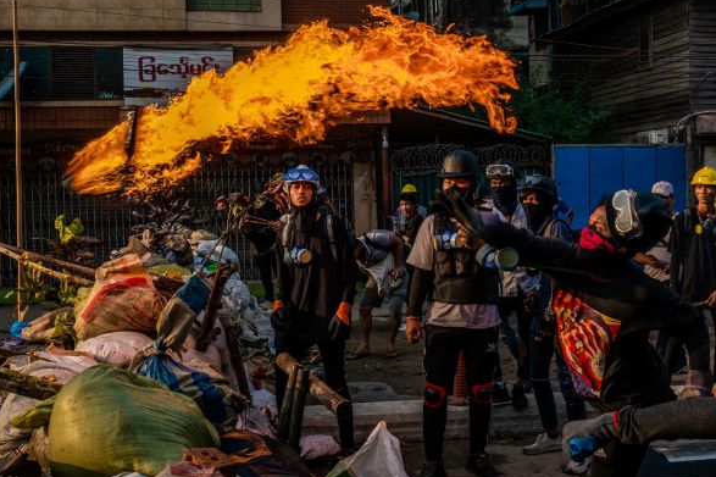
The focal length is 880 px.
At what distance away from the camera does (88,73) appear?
16357mm

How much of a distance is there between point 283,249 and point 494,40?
27.6 metres

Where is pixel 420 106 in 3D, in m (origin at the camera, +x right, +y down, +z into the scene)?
(1.17, -2.47, 16.49)

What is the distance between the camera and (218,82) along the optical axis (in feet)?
37.4

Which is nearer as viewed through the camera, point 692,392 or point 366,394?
point 692,392

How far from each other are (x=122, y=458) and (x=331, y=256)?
3259mm

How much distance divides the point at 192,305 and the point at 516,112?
16.6m

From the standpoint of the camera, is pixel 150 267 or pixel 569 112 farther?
pixel 569 112

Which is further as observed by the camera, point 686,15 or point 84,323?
point 686,15

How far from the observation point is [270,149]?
1678 centimetres

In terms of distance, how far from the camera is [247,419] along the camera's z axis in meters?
5.63

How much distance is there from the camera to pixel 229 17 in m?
16.6

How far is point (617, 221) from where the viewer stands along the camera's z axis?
380cm

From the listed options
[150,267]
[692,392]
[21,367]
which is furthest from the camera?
[150,267]

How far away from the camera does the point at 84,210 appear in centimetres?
1665

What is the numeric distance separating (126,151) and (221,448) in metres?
7.82

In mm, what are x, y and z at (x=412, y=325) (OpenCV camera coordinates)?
(379, 594, 6064)

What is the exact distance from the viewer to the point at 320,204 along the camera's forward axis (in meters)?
6.91

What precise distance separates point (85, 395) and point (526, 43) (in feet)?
103

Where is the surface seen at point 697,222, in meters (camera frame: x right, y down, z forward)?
(3.11, -0.15, 7.94)

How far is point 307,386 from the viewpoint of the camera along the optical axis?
402 cm

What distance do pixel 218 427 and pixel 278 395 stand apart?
89.7 inches

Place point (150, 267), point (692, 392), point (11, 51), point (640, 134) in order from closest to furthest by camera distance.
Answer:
point (692, 392), point (150, 267), point (11, 51), point (640, 134)
